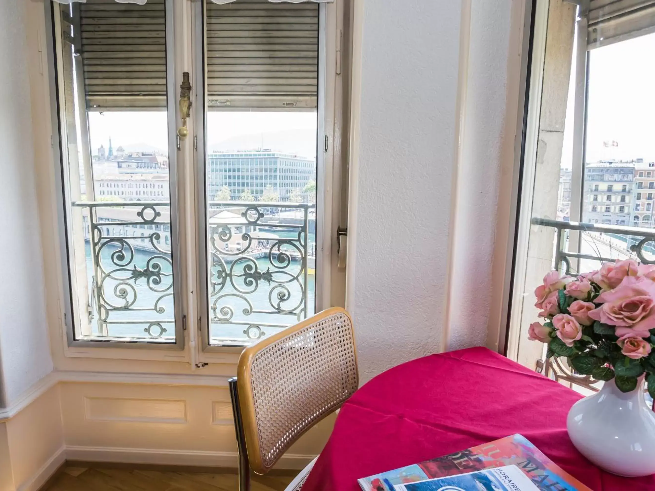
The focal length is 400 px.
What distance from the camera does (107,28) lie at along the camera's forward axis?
5.57 feet

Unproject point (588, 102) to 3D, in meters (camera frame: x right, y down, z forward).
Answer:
(0.74, -0.40, 1.16)

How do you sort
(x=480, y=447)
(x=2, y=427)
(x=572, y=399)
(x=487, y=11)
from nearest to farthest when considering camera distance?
1. (x=480, y=447)
2. (x=572, y=399)
3. (x=487, y=11)
4. (x=2, y=427)

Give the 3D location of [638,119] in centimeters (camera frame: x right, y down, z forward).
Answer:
(78, -32, 103)

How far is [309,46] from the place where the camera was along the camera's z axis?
168cm

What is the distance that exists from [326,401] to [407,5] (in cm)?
127

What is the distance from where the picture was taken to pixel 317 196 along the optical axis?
1.76 m

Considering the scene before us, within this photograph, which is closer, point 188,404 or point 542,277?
point 542,277

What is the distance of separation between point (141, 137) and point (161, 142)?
3.7 inches

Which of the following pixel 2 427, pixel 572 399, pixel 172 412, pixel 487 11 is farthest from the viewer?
pixel 172 412

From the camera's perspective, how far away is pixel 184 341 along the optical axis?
1840mm

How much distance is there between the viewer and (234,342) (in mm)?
1856

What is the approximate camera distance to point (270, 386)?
1038mm

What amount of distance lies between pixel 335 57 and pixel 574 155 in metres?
0.98

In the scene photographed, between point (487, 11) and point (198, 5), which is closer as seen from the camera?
point (487, 11)

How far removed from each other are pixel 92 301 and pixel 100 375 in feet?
1.14

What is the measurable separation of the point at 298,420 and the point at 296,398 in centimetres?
6

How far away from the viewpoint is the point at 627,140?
3.45 ft

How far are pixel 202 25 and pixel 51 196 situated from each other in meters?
0.99

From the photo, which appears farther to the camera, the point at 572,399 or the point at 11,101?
the point at 11,101

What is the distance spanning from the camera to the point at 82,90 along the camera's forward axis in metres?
1.73

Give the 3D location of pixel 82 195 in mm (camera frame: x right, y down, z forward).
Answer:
(-1102, -226, 1791)

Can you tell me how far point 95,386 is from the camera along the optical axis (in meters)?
1.86
